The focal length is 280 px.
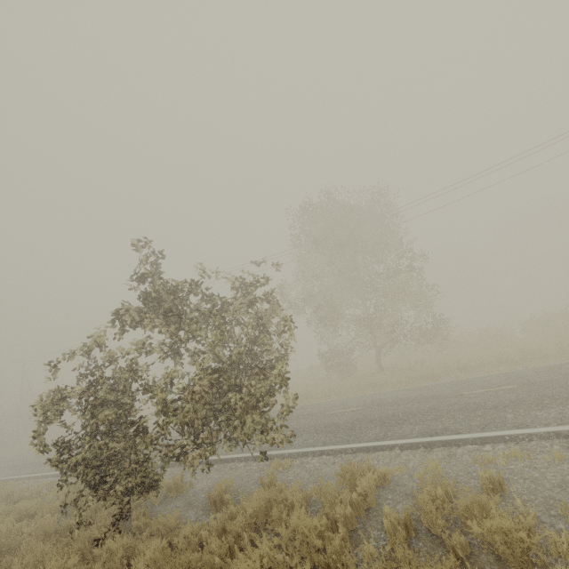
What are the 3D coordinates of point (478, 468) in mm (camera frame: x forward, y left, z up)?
(5184, -3539, -3345)

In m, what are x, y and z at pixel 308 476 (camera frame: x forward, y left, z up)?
(6.61, -0.55, -4.47)

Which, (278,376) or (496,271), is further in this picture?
(496,271)

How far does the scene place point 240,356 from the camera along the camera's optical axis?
23.6 ft

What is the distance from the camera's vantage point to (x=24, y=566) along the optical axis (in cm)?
521

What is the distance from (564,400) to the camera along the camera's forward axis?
6738mm

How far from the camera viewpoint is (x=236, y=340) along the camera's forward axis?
7.72 m

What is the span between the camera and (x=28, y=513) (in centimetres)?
829

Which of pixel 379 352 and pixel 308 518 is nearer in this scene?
pixel 308 518

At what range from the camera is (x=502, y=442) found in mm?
5832

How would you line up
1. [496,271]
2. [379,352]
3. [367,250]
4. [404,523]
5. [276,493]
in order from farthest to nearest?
[496,271] > [379,352] > [367,250] > [276,493] > [404,523]

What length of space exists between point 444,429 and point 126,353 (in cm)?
755

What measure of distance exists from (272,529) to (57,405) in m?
4.80

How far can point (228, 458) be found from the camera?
30.0 feet

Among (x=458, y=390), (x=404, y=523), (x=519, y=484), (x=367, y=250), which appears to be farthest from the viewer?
(x=367, y=250)

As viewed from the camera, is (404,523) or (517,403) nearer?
(404,523)

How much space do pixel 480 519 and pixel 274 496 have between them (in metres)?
3.24

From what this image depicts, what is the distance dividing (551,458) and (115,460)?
810 centimetres

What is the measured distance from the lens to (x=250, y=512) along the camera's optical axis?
4.86 metres

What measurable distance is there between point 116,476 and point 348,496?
14.6 ft
